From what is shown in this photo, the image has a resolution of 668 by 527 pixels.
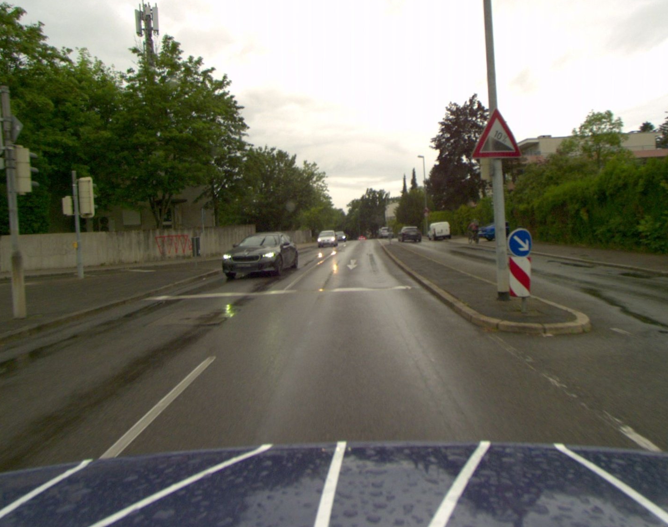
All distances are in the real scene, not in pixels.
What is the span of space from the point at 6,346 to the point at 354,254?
19.4m

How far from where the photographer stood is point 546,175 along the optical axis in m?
25.2

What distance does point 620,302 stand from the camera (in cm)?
1683

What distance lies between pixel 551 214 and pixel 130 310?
20.9 m

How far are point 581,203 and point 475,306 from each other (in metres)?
14.7

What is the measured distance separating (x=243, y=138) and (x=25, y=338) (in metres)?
26.3

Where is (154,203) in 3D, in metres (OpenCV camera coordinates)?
(-11.83, -4.06, 28.04)

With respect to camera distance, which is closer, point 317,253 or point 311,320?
point 311,320

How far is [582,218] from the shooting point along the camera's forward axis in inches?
768

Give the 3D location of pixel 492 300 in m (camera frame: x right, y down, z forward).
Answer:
(3.05, 0.68, 8.13)

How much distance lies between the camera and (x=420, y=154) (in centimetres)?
5243

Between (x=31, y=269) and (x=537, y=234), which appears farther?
(x=537, y=234)

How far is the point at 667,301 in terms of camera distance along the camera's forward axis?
14418mm

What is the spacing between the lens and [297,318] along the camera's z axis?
25.9 feet

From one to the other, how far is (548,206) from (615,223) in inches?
243

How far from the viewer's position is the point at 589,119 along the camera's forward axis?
128ft

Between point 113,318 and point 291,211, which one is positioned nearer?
point 113,318

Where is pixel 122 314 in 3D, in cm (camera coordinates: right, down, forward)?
(-456, 106, 940)

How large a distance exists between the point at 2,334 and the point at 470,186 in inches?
1783

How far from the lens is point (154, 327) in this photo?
25.6ft

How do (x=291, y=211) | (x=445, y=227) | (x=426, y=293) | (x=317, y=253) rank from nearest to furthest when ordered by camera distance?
1. (x=426, y=293)
2. (x=317, y=253)
3. (x=445, y=227)
4. (x=291, y=211)

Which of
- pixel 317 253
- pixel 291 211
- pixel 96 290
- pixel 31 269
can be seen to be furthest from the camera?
pixel 291 211

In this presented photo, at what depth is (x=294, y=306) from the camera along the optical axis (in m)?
9.23
